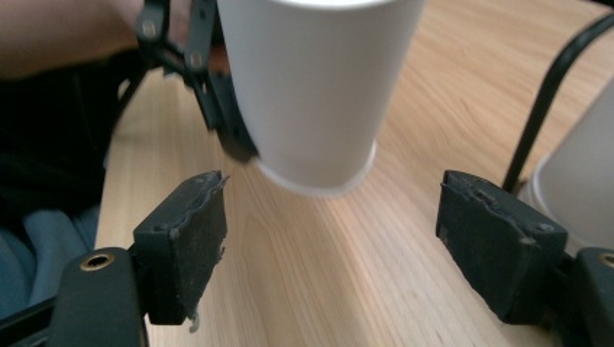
As far as I can tell, the point at (x=245, y=86) is 113 mm from the camera.
In camera coordinates, the point at (x=48, y=286) has a depth of 214 mm.
The distance between the camera and the point at (x=453, y=75) comes out to 330 mm.
The point at (x=202, y=168) lies at roughly 296 mm from the camera.
The camera sees the point at (x=594, y=80) at a depth of 292 mm.
The depth of the point at (x=343, y=216) is 234 mm.
The depth of the point at (x=246, y=136) is 136 mm.
